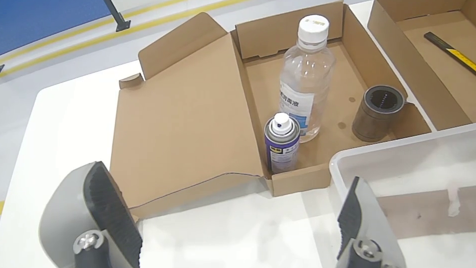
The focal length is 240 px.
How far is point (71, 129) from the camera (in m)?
0.51
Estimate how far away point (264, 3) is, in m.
2.02
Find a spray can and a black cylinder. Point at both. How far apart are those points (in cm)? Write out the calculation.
Spray can: at (281, 129), depth ≈ 28.2 cm
Black cylinder: at (383, 102), depth ≈ 33.2 cm
Gap across the image ≈ 16.3 cm
Depth gap = 33.2 − 28.2 = 5.0 cm
Total distance = √(gap across the image² + depth gap²) = √(16.3² + 5.0²) = 17.0 cm
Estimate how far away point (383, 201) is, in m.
0.33
